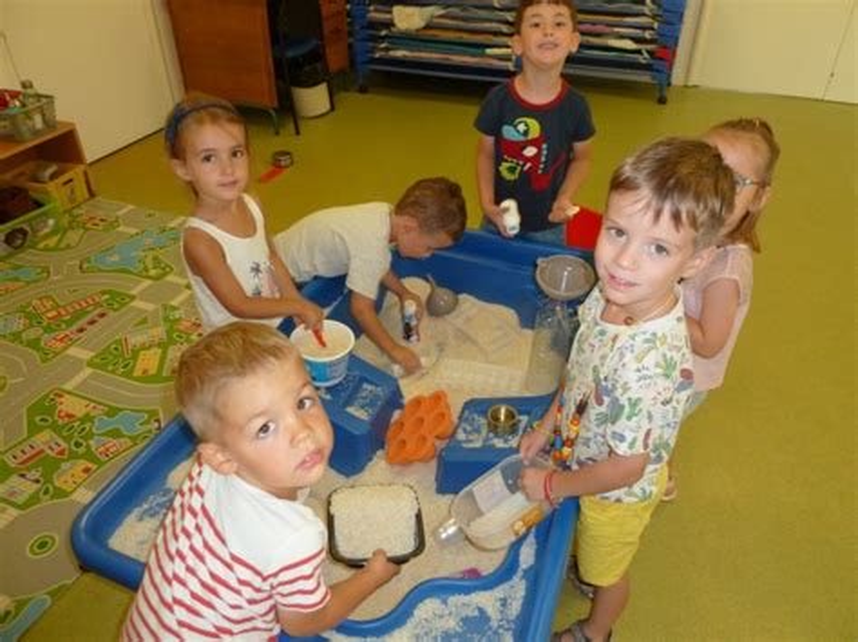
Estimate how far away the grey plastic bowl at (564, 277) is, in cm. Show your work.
Endpoints: (534, 277), (595, 277)
True size: about 15.8 cm
Apparent size = 595 - 534 = 61 px
Focal length: about 630 px
Depth = focal length * true size / apparent size = 630 * 15.8 / 61 = 163.2 cm
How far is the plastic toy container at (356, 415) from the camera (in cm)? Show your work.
Endpoints: (388, 372), (334, 470)
True size: about 23.6 cm
Apparent size = sqrt((388 - 334)^2 + (470 - 372)^2) = 112 px
Depth = focal length * true size / apparent size = 630 * 23.6 / 112 = 132.8 cm
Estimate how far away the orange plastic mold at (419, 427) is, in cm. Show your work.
Endpoints: (420, 394), (420, 462)
True size: about 14.2 cm
Apparent size = 462 - 394 = 68 px
Depth = focal length * true size / apparent size = 630 * 14.2 / 68 = 131.6 cm
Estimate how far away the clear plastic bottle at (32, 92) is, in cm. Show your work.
Endpoints: (25, 79), (25, 106)
True size: about 10.7 cm
Apparent size = 106 - 79 = 27 px
Depth = focal length * true size / apparent size = 630 * 10.7 / 27 = 249.7 cm
